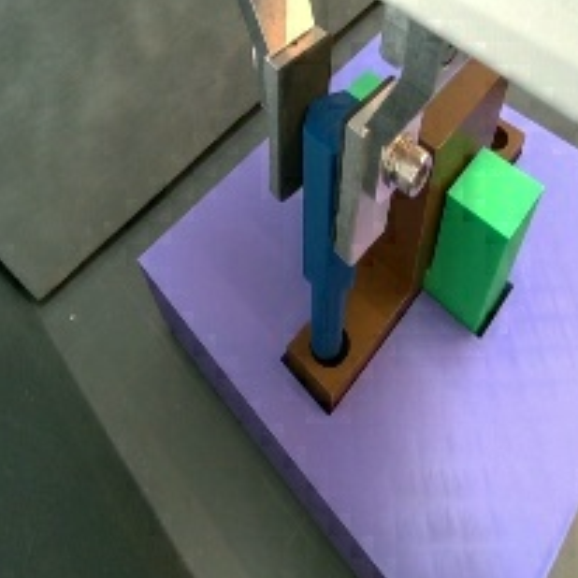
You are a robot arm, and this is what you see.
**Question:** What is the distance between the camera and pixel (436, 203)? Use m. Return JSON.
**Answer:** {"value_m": 0.191}

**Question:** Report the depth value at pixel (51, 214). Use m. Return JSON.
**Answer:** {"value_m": 0.316}

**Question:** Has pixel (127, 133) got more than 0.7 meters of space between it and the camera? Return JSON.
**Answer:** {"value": false}

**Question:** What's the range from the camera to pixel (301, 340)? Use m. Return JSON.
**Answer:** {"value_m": 0.214}

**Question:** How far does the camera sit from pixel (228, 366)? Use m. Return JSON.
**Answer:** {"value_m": 0.223}

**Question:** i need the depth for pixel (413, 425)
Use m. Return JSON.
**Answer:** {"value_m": 0.201}

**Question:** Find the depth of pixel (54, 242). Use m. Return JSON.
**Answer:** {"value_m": 0.318}

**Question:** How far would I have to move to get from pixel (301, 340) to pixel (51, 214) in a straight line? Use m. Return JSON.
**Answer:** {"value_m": 0.212}

